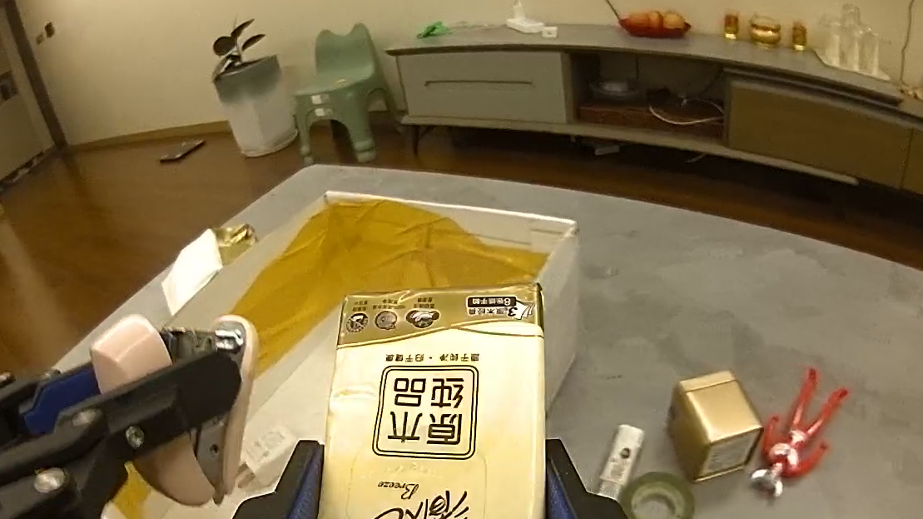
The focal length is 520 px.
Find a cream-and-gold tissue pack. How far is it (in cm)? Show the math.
Position in the image: (438, 397)
Endpoints: (326, 433), (544, 434)
Apparent span = √((544 − 326)² + (434 − 433)²) = 218 px
Actual span ≈ 4.9 cm
Distance from the camera = focal length × actual span / apparent span = 520 × 4.9 / 218 = 11.7 cm
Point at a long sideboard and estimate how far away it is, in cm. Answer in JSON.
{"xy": [794, 112], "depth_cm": 103.1}
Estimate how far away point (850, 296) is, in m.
0.374
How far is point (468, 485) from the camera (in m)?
0.103
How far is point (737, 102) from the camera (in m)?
1.120
